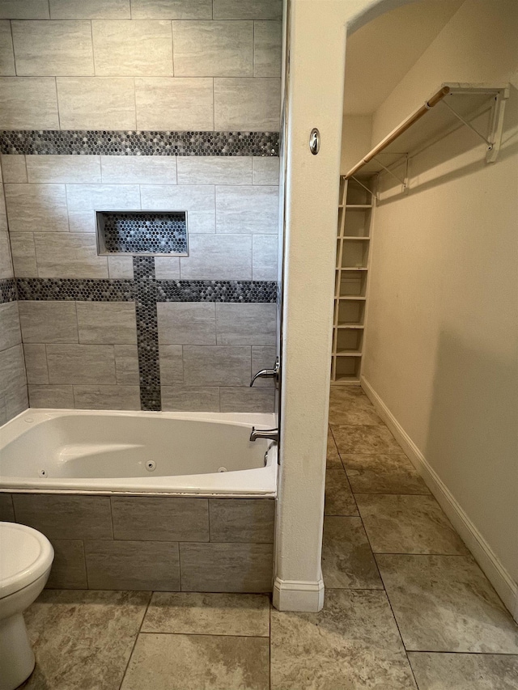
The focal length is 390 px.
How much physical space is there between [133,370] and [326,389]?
4.65ft

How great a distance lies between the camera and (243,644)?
1.41 metres

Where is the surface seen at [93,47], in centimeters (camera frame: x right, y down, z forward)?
(-84, -152, 197)

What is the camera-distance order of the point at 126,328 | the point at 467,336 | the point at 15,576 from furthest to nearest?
the point at 126,328, the point at 467,336, the point at 15,576

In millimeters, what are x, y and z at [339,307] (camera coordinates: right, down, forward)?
(863, -399, 4137)

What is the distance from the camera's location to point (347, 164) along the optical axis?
3713mm

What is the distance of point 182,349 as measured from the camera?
231 cm

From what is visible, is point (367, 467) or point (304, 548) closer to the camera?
point (304, 548)

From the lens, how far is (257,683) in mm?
1273

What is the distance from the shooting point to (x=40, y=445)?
221cm

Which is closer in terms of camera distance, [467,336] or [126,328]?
[467,336]

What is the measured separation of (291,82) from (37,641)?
2.09 m

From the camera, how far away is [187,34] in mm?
1949

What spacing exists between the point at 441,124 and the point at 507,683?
2.54 meters

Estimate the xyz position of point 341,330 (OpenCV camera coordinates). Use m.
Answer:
(0.89, -0.16, 4.18)

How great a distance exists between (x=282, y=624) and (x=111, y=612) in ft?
2.22

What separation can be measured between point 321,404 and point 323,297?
37cm

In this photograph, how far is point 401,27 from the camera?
217cm

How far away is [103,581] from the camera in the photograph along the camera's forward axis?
1636 mm

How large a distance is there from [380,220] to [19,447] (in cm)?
330

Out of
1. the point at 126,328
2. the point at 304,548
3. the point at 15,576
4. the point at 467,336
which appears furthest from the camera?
the point at 126,328

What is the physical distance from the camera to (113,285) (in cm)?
224

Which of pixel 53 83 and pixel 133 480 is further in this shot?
pixel 53 83
